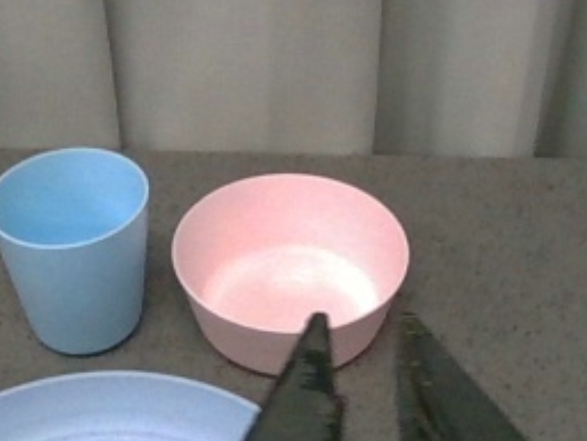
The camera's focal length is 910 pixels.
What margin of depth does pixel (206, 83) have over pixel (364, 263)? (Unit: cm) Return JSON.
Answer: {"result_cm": 8.2}
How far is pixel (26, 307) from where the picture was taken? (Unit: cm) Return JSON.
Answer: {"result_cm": 45.0}
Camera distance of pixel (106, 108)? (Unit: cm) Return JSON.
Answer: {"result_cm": 59.2}
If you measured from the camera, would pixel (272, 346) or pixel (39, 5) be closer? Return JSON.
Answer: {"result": "pixel (272, 346)"}
